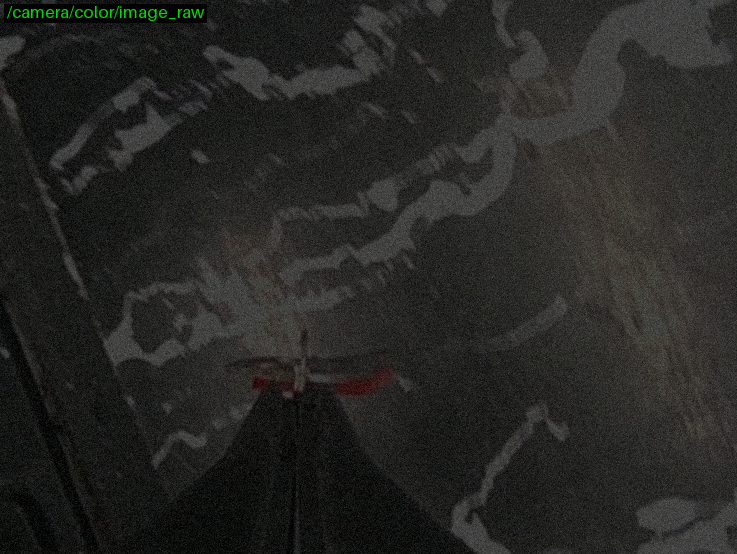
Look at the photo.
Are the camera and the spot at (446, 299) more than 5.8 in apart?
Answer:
Yes.
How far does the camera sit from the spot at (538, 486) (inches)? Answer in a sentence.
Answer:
From the lens, the spot at (538, 486) is about 10.8 in away.
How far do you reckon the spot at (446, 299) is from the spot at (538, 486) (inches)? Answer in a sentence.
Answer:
In the real scene, the spot at (446, 299) and the spot at (538, 486) are separated by 2.4 in, point to point.
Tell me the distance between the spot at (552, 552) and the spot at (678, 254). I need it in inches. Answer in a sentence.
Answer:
The vector from the spot at (552, 552) to the spot at (678, 254) has a length of 3.8 in.
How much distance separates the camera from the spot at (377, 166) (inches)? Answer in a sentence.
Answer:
The image puts the spot at (377, 166) at a depth of 10.9 in.
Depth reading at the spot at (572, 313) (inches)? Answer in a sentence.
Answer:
The spot at (572, 313) appears at a camera distance of 10.7 in.
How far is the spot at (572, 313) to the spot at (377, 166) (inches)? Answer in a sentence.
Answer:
A string stretched from the spot at (572, 313) to the spot at (377, 166) would measure 2.9 in.
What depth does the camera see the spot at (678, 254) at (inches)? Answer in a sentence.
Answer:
The spot at (678, 254) has a depth from the camera of 10.6 in.
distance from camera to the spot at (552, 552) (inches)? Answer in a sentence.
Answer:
The scene depth at the spot at (552, 552) is 10.8 in.
